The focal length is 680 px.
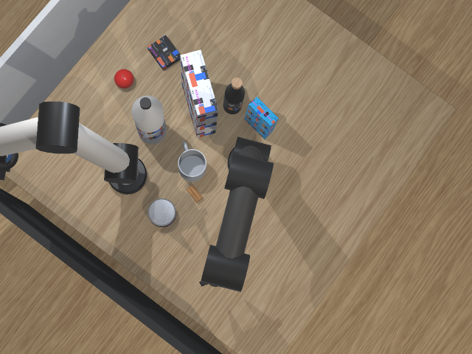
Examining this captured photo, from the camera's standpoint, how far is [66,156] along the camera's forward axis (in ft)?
6.88

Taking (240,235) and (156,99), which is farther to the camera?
(156,99)

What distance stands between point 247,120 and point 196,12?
401 millimetres

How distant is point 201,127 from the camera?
202.1 centimetres

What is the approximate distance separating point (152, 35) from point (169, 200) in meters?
0.55

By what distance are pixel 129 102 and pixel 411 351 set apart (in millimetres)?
1490

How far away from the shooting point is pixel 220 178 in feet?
6.94

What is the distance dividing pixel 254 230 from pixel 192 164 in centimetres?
28.0

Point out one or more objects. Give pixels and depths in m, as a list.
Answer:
- bottle [149, 119]: 1.874 m

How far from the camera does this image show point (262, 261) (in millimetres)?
2077

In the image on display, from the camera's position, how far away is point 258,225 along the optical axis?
2.10 meters

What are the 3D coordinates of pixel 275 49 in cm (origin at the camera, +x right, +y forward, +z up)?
(12.8, 220.1, 41.5)

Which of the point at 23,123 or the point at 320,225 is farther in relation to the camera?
the point at 320,225

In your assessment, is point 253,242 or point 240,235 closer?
point 240,235

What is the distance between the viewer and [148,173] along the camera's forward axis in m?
2.10

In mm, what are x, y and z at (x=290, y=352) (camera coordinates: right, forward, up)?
(212, 2661, -689)

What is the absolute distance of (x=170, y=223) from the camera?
2049mm

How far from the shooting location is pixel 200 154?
2.06 meters
